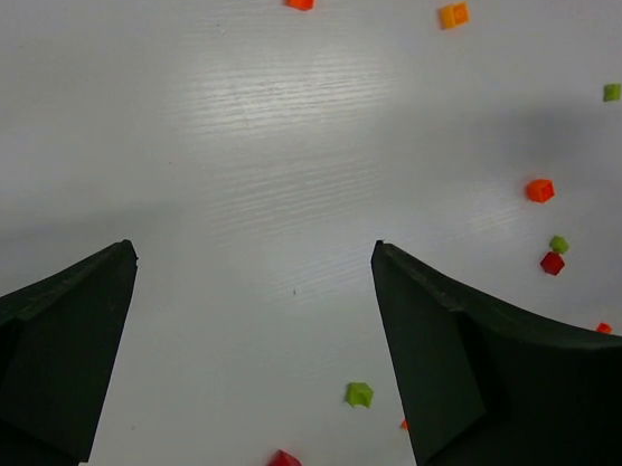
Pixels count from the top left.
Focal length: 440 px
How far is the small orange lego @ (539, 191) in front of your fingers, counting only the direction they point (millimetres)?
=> Approximately 169 mm
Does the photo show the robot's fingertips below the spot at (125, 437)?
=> No
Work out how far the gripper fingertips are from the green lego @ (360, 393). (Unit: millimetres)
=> Approximately 265 mm
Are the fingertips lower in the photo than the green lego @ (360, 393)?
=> No
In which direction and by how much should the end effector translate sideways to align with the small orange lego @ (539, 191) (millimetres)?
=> Right 246 mm
